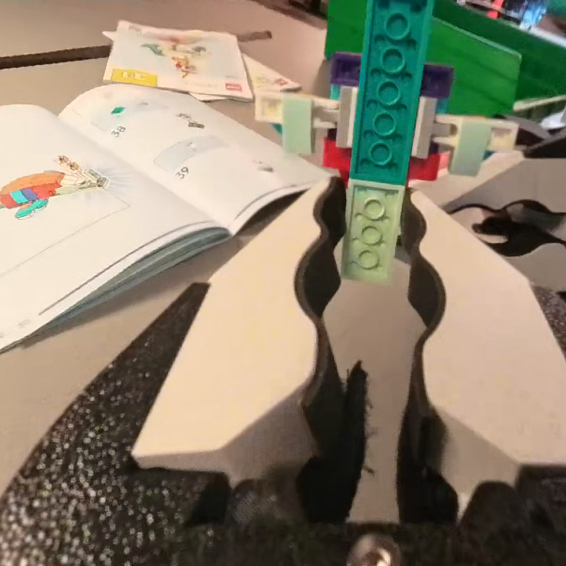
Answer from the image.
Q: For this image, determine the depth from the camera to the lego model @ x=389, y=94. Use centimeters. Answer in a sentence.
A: Relative to the camera, the lego model @ x=389, y=94 sits at a depth of 11.4 cm.
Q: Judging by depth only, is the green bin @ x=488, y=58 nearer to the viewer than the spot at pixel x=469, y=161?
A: no
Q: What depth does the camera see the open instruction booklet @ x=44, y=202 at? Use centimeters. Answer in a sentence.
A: Relative to the camera, the open instruction booklet @ x=44, y=202 sits at a depth of 26.5 cm.
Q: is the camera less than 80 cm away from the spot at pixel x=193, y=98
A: yes
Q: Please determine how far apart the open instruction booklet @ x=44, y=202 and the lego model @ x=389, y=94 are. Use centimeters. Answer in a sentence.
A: Measured in 3D, the distance from the open instruction booklet @ x=44, y=202 to the lego model @ x=389, y=94 is 21.1 cm.
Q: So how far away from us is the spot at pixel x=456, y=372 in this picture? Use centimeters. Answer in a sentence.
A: The range from the camera to the spot at pixel x=456, y=372 is 7.4 cm.
